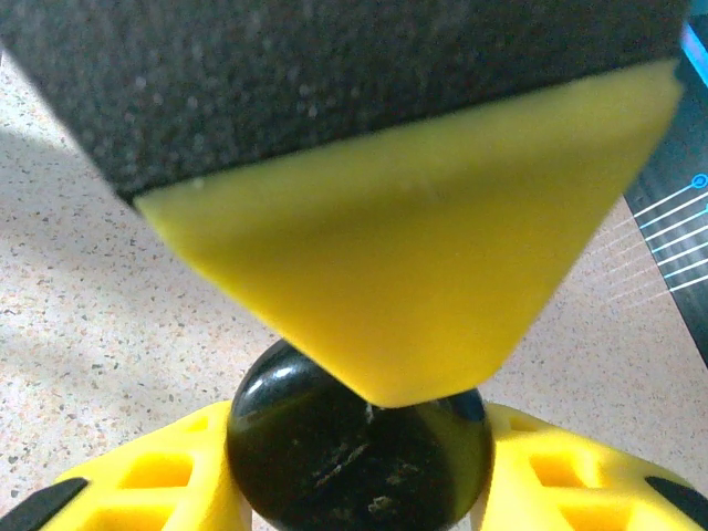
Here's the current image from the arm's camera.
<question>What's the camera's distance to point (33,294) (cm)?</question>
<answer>26.0 centimetres</answer>
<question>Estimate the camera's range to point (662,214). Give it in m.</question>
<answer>0.566 metres</answer>
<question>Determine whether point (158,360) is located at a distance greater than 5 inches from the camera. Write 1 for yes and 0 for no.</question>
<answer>1</answer>
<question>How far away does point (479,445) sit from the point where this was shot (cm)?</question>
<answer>7.3 centimetres</answer>
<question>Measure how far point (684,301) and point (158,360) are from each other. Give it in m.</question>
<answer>0.602 metres</answer>
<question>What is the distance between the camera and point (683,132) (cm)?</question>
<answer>54.6 centimetres</answer>
